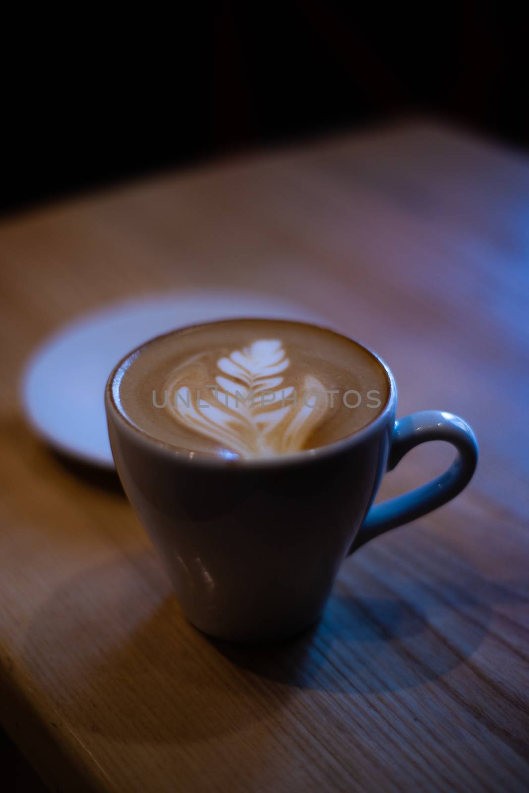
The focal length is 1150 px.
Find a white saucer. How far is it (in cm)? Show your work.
Location: (103, 346)
Edge pixels: (27, 415), (289, 301)
Size in the image = √((289 - 27)² + (415 - 301)²) = 286 px
Real size ≈ 12.6 cm
Distance = focal length · real size / size in the image = 1150 · 12.6 / 286 = 50.7 cm
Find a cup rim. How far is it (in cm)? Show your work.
Location: (245, 462)
Edge pixels: (104, 404), (392, 412)
Size in the image = √((392 - 104)² + (412 - 404)²) = 288 px
Real size ≈ 8.3 cm
Distance = focal length · real size / size in the image = 1150 · 8.3 / 288 = 33.1 cm
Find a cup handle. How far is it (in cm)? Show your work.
Location: (435, 487)
Edge pixels: (347, 554), (458, 416)
Size in the image = √((458 - 347)² + (554 - 416)²) = 177 px
Real size ≈ 5.6 cm
Distance = focal length · real size / size in the image = 1150 · 5.6 / 177 = 36.4 cm
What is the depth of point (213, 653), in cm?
37.4
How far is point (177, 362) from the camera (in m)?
0.381
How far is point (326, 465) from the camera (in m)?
0.331
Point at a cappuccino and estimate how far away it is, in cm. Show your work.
Location: (251, 388)
Edge pixels: (112, 390), (388, 385)
Size in the image = √((388 - 112)² + (390 - 385)²) = 276 px
Real size ≈ 8.8 cm
Distance = focal length · real size / size in the image = 1150 · 8.8 / 276 = 36.7 cm
